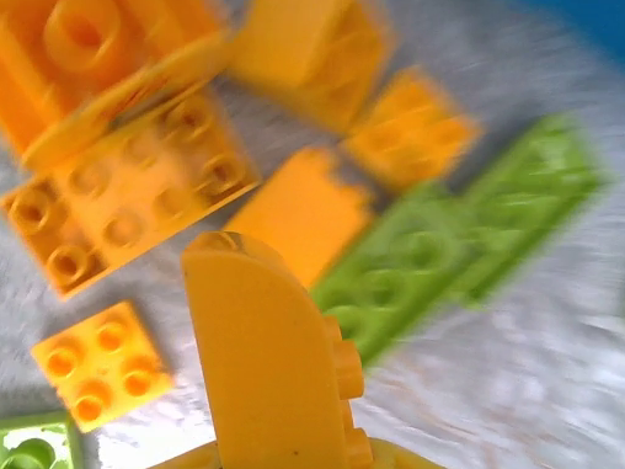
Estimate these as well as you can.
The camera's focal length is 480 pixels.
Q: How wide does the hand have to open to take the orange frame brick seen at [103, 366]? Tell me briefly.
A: Approximately 0.032 meters.
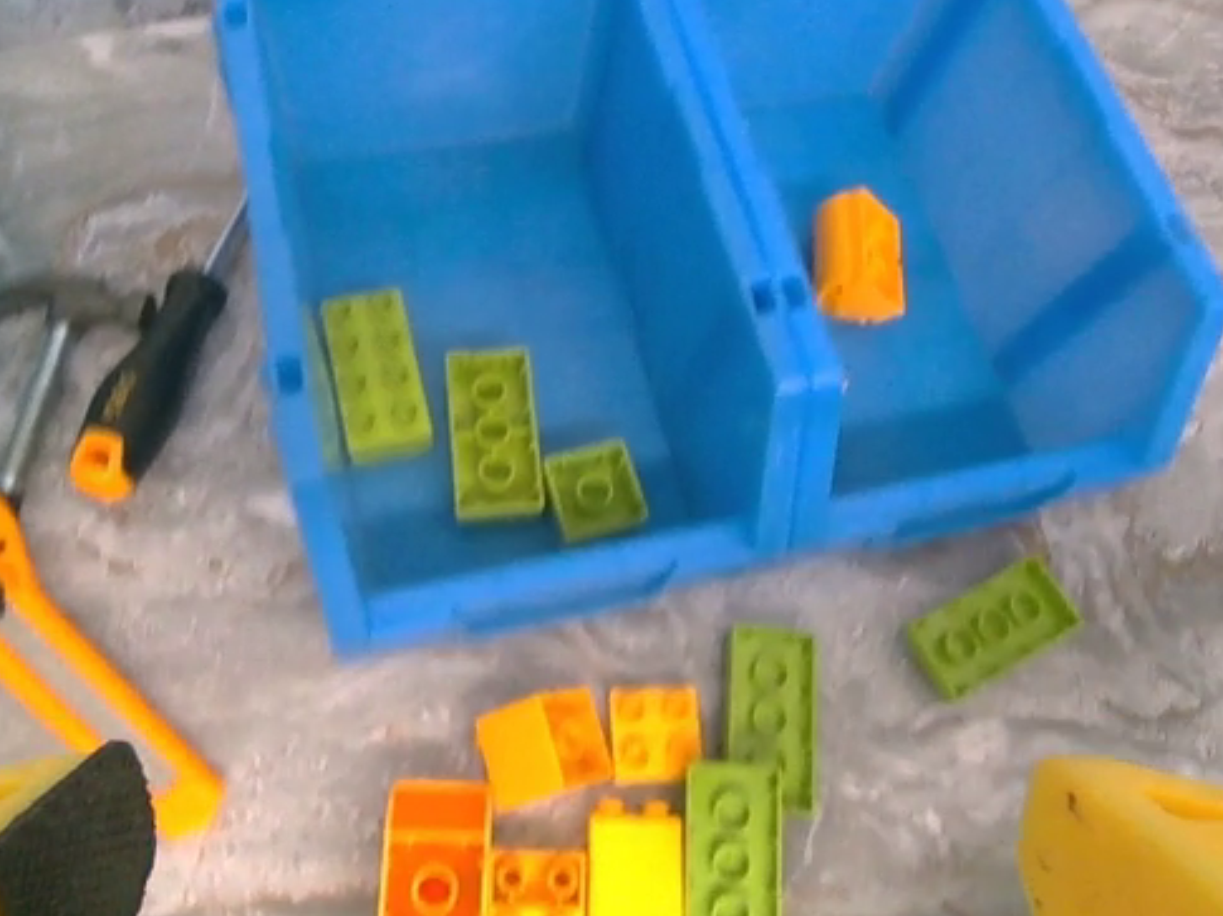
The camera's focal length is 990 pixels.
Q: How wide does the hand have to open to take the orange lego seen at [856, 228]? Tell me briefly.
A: Approximately 0.039 meters.
